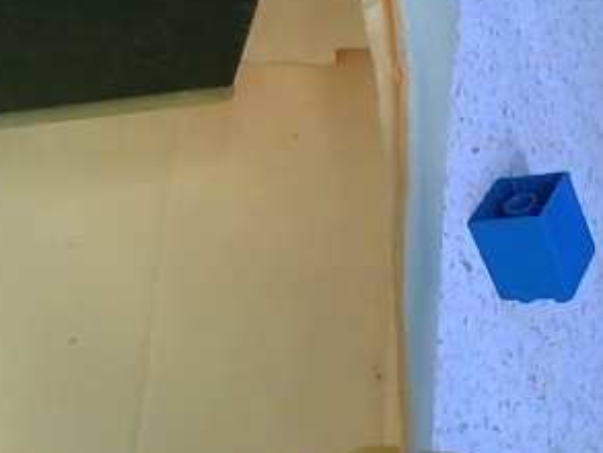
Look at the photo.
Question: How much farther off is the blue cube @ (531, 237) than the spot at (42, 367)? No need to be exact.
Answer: by 0.13 m

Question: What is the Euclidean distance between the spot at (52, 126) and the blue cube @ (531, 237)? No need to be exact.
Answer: Close to 0.19 m.

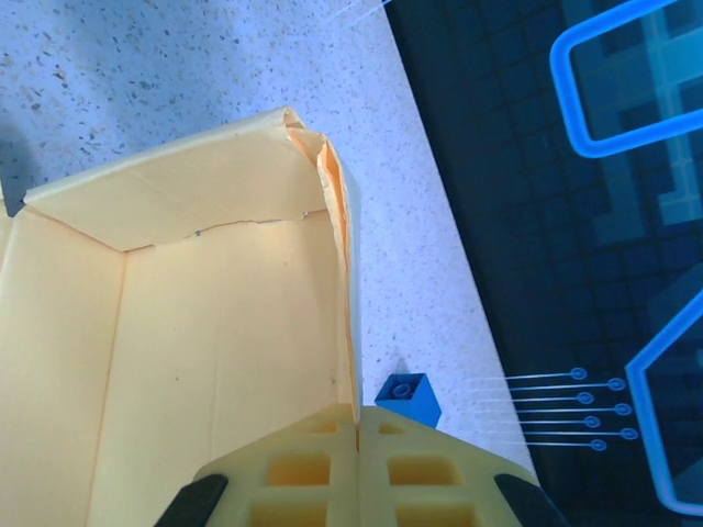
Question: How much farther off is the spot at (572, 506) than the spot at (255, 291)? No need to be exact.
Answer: by 0.48 m

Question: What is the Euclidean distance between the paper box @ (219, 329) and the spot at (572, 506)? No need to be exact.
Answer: Close to 0.68 m.

